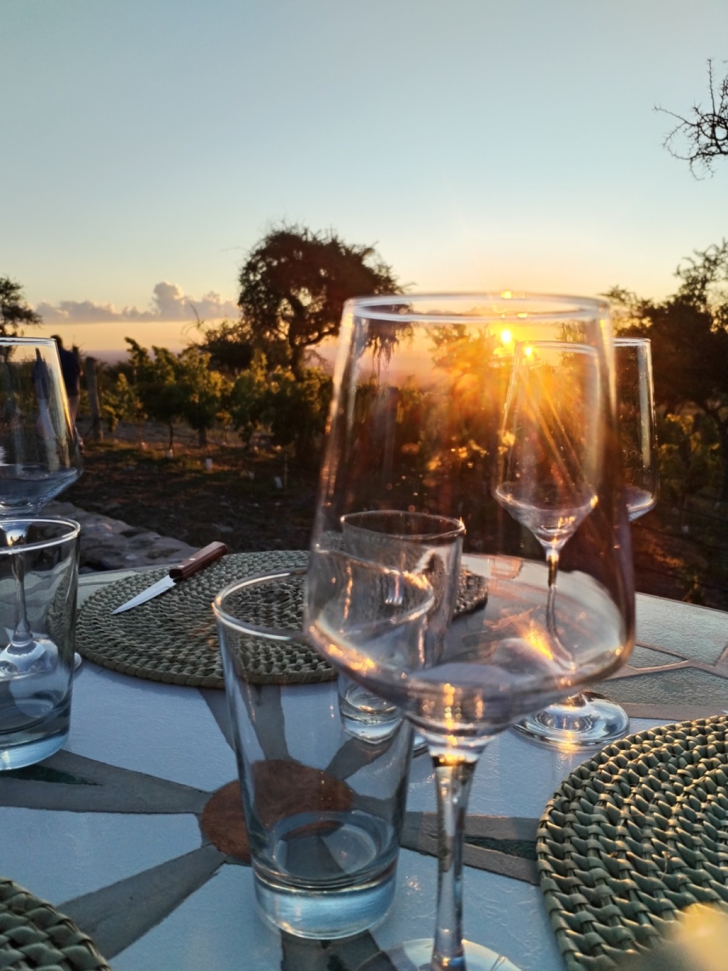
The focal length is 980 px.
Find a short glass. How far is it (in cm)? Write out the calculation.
Position in the image: (309, 776)
Opposite edges: (253, 578), (352, 933)
Size in the image = sqrt((352 - 253)**2 + (933 - 578)**2) = 369 px
Physical size ~ 13.8 cm
Distance from the camera = focal length * physical size / size in the image = 980 * 13.8 / 369 = 36.7 cm
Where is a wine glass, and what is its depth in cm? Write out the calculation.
Position in the image: (640, 500)
Opposite edges: (576, 747), (648, 343)
Size in the image = sqrt((648 - 576)**2 + (747 - 343)**2) = 410 px
Physical size ~ 22.6 cm
Distance from the camera = focal length * physical size / size in the image = 980 * 22.6 / 410 = 54.0 cm
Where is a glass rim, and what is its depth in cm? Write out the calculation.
Position in the image: (478, 312)
Opposite edges: (344, 306), (608, 306)
Size in the image = 608 - 344 = 264 px
Physical size ~ 8.4 cm
Distance from the camera = focal length * physical size / size in the image = 980 * 8.4 / 264 = 31.2 cm
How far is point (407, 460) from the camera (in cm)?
33.0
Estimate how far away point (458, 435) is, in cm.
32.6
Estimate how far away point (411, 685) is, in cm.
31.6
